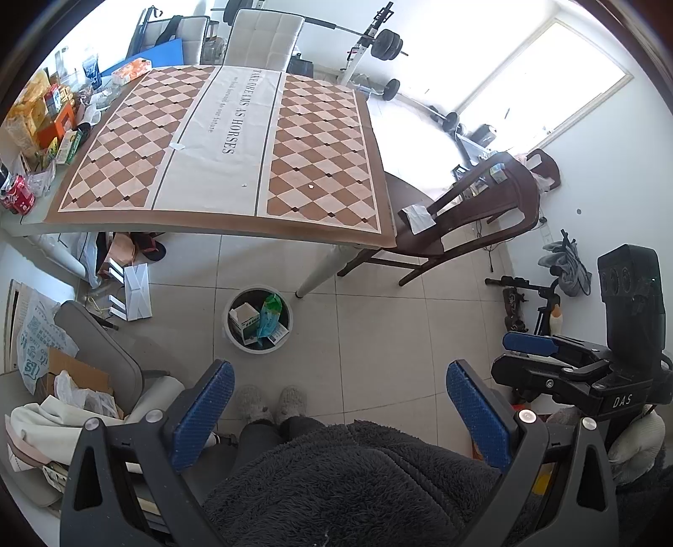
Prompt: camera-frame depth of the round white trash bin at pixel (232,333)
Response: ~0.830 m.

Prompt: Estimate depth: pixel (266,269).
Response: ~1.183 m.

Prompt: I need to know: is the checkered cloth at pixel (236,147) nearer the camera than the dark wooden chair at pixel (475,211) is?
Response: Yes.

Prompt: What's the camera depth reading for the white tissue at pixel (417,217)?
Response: ~1.124 m.

